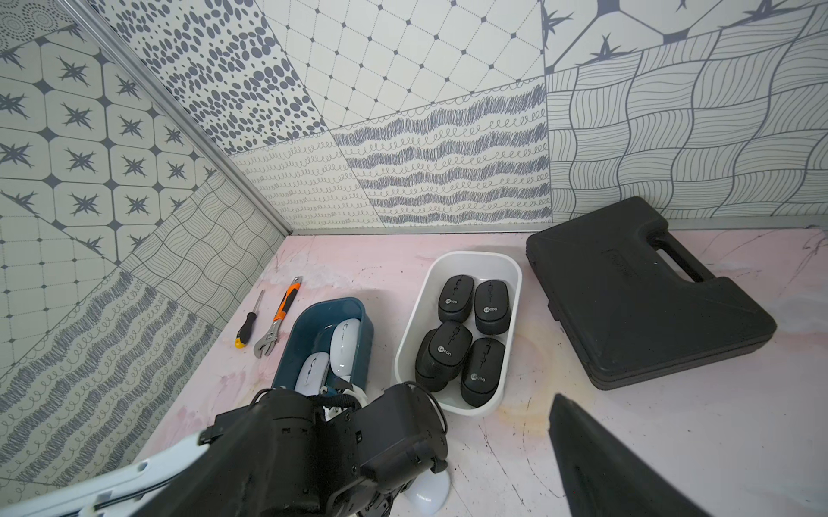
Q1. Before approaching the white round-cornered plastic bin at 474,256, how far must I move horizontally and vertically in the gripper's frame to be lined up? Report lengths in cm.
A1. Right 11.3 centimeters, down 15.0 centimeters.

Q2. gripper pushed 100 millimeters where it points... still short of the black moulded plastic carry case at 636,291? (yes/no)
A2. Yes.

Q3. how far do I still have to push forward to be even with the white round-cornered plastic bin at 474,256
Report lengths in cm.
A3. 40.1 centimeters.

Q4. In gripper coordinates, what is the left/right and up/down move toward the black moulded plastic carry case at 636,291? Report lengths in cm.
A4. Right 29.0 centimeters, down 12.0 centimeters.

